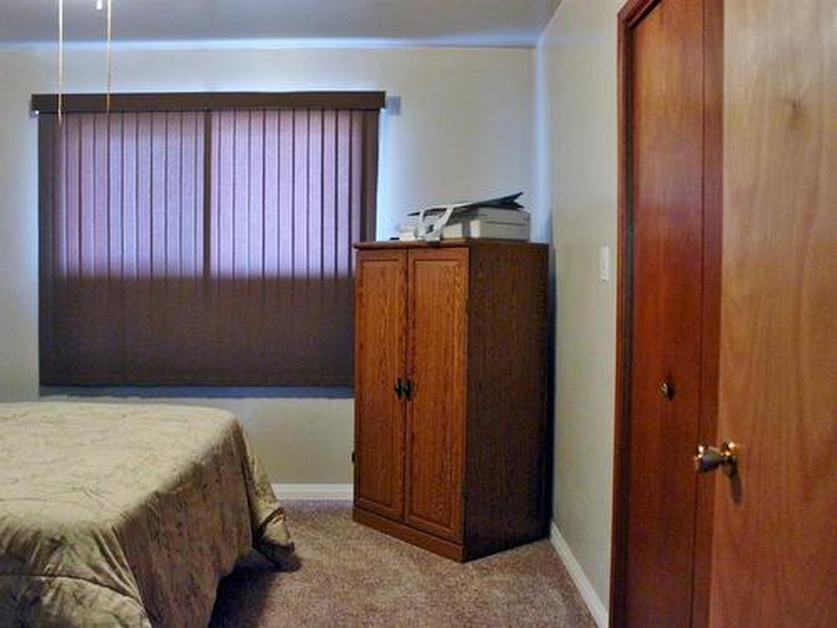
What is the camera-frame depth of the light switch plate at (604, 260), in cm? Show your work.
Edge pixels: (605, 244), (605, 281)
Actual size across the line of sight ~ 12.3 cm
Apparent size = 281 - 244 = 37 px
Focal length ~ 700 px
Distance = focal length * actual size / apparent size = 700 * 12.3 / 37 = 232.7 cm
